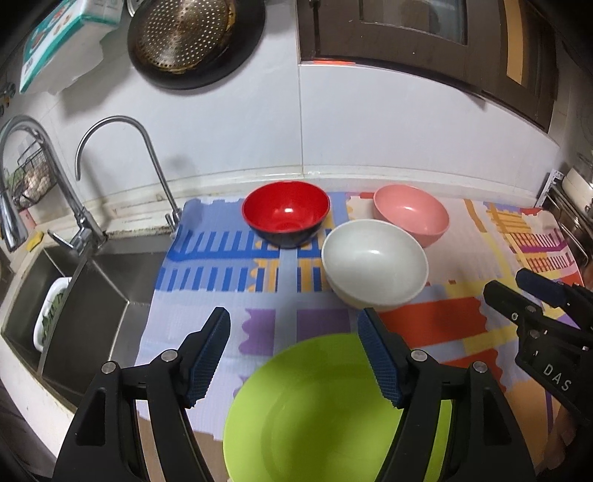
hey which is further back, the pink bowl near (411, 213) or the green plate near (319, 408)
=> the pink bowl
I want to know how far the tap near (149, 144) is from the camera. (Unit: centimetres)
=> 25.3 centimetres
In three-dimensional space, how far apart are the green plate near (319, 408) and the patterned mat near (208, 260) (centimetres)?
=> 25.4 centimetres
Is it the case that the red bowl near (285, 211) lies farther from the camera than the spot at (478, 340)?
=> yep
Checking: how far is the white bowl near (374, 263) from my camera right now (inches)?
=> 11.6 inches
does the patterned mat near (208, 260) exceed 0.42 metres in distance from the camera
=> nope
